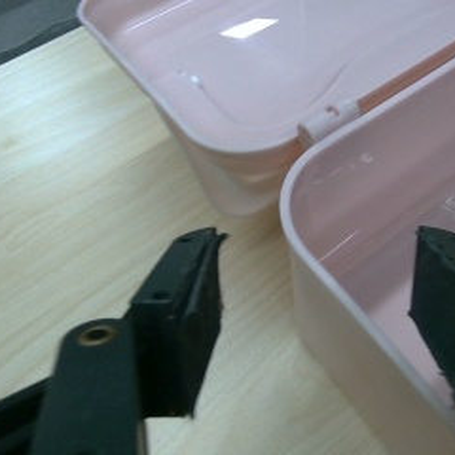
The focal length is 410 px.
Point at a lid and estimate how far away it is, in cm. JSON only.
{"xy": [190, 46], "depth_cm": 20.3}
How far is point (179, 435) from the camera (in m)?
0.20
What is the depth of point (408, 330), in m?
0.22
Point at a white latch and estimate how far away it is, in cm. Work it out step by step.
Pixel: (340, 112)
Edges: (300, 138), (358, 102)
Size in pixels = √((358 - 300)² + (138 - 102)²) = 68 px
Real size ≈ 2.3 cm
Depth = focal length × real size / size in pixels = 410 × 2.3 / 68 = 13.9 cm
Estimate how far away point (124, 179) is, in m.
0.28
